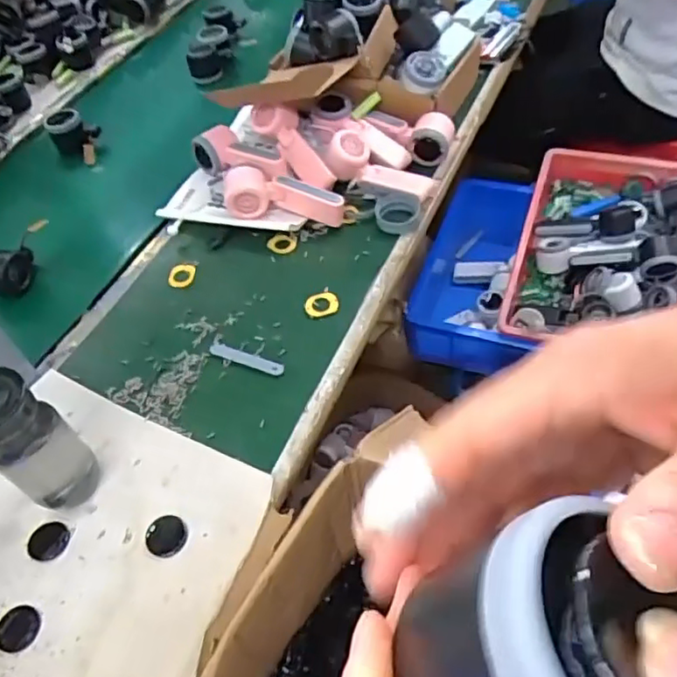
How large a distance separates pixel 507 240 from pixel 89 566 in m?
1.057

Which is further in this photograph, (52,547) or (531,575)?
(52,547)

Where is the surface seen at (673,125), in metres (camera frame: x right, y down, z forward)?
(0.709, -0.450, 1.306)

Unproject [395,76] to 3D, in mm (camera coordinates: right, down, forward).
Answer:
(86, -393, 927)

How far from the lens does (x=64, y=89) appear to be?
46.41 inches

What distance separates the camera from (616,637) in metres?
0.120

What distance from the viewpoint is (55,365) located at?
28.57 inches

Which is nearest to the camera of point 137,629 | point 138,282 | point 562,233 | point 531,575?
point 531,575

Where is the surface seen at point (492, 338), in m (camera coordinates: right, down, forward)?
(0.262, 0.001, 1.055)

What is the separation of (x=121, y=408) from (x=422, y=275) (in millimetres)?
771

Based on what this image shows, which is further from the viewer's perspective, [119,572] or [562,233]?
[562,233]

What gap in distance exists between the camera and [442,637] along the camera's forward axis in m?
0.147

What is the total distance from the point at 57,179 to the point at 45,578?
0.881 metres

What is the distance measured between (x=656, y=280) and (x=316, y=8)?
69.9 cm

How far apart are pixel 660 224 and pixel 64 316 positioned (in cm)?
104.1

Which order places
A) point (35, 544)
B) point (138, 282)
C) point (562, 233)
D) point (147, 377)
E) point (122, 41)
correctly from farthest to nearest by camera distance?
point (122, 41)
point (562, 233)
point (138, 282)
point (147, 377)
point (35, 544)

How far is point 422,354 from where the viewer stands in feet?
3.886

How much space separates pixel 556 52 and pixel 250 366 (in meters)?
1.061

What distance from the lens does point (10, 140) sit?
1.101 meters

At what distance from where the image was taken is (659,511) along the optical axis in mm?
124

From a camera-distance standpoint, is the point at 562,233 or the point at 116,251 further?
the point at 116,251

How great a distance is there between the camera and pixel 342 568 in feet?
2.542

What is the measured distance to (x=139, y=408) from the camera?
681 mm
